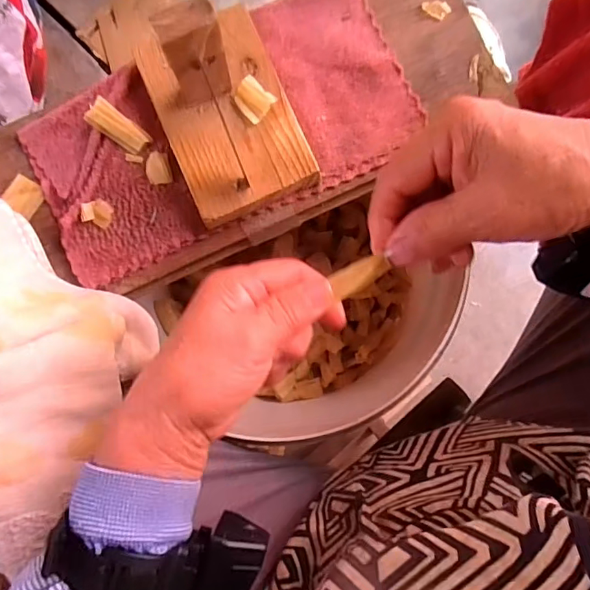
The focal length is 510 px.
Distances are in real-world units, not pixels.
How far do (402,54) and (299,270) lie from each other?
0.707ft

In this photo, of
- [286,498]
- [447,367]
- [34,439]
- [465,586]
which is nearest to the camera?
[465,586]

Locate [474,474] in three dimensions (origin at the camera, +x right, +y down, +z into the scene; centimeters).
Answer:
(10.9, 10.9, 30.9)

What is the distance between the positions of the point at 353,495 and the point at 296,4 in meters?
0.35

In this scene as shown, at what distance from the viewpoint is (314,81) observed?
379 millimetres

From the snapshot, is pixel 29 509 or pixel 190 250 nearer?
pixel 29 509

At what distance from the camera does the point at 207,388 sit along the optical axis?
0.24 meters

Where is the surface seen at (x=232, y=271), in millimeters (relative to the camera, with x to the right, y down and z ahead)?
(-33, -12, 267)

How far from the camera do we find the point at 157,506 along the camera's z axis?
0.24 metres

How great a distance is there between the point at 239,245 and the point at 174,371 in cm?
16.6

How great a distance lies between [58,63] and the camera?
0.72 metres

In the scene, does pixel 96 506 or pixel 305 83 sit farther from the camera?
pixel 305 83

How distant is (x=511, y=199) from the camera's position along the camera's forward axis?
0.22 metres

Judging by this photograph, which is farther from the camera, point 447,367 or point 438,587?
point 447,367

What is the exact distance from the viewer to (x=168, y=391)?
0.779ft

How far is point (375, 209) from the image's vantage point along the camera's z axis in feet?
0.85

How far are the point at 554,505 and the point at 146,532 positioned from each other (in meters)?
0.18

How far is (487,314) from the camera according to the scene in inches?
26.40

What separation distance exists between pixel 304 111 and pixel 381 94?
58 millimetres

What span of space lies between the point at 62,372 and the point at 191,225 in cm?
14.1

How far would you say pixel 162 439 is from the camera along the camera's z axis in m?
0.24

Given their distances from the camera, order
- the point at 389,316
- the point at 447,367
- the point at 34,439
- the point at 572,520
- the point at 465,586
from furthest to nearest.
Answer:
the point at 447,367
the point at 389,316
the point at 34,439
the point at 465,586
the point at 572,520

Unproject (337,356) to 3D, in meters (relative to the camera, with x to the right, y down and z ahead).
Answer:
(0.045, 0.064, 0.536)
